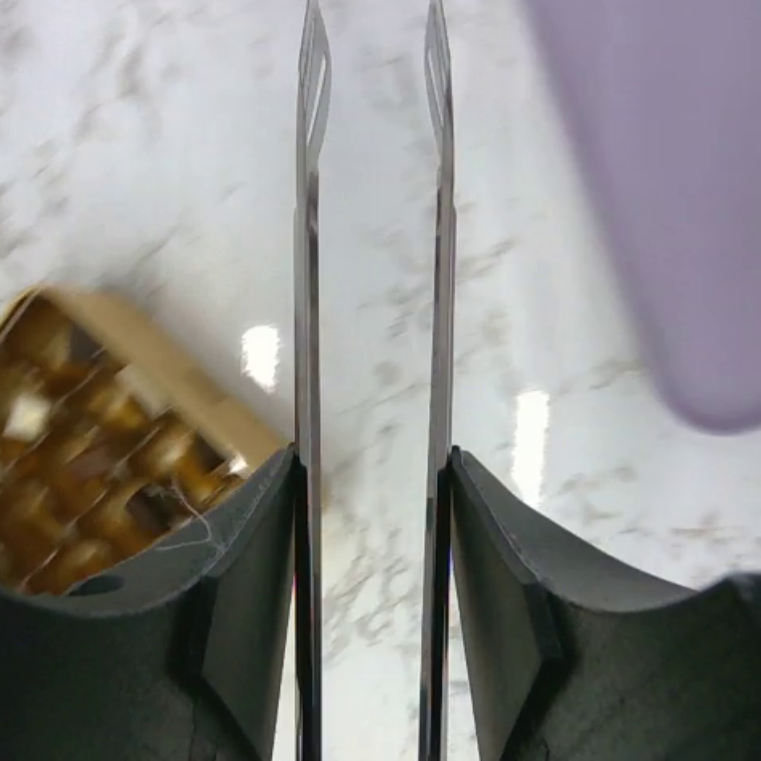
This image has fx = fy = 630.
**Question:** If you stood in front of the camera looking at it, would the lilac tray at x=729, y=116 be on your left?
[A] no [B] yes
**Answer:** [B]

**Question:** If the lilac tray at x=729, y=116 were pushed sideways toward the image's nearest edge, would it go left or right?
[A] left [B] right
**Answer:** [B]

